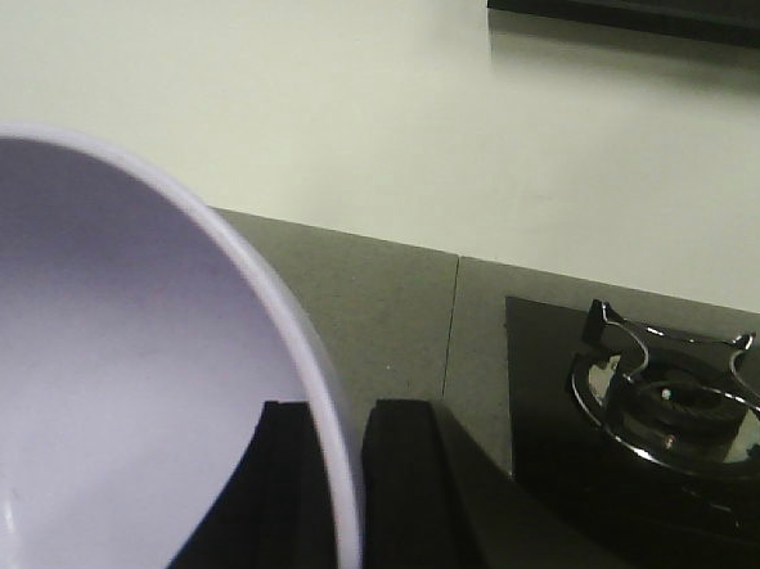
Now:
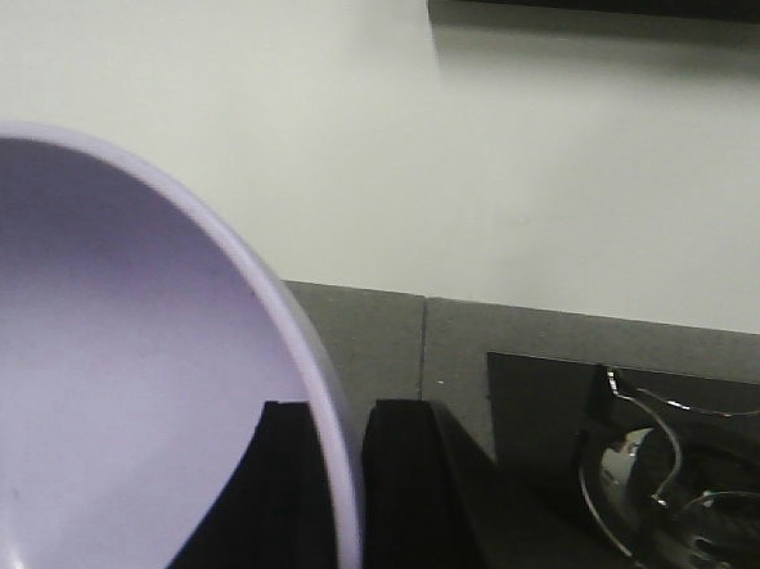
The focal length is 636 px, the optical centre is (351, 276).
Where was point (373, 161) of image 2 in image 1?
[430, 136]
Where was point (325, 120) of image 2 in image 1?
[395, 99]
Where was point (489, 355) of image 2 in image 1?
[508, 298]
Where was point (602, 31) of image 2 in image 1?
[625, 46]
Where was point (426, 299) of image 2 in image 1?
[459, 258]
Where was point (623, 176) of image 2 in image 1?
[632, 166]
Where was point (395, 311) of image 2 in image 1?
[434, 261]
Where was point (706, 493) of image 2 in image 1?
[665, 389]
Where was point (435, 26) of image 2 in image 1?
[492, 31]
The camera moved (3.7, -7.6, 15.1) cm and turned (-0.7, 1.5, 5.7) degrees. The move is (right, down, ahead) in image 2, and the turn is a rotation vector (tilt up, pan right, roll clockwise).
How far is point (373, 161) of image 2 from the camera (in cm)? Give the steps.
In image 1: (430, 136)
Lens distortion: small
Without the rotation = (430, 136) rotated by (0.7, -1.5, -5.7) degrees = (399, 122)
Parallax in y = 122 − 161 = -39 px
Pixels from centre = 122 − 276 = -154 px
Depth = (focal length × move down − pixels from centre × move ahead) ÷ parallax = (636 × (-7.6) − (-154) × 15.1) ÷ (-39) = (-4833.6 − (-2325.4)) ÷ (-39) = -2508.2 ÷ (-39) = 64.3 cm
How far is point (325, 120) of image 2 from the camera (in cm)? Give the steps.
In image 1: (395, 99)
Lens distortion: small
Without the rotation = (395, 99) rotated by (0.7, -1.5, -5.7) degrees = (360, 88)
Parallax in x = 360 − 325 = 35 px
Pixels from centre = 360 − 351 = 9 px
Depth = (focal length × move right − pixels from centre × move ahead) ÷ parallax = (636 × 3.7 − 9 × 15.1) ÷ 35 = (2353.2 − 135.9) ÷ 35 = 2217.3 ÷ 35 = 63.4 cm
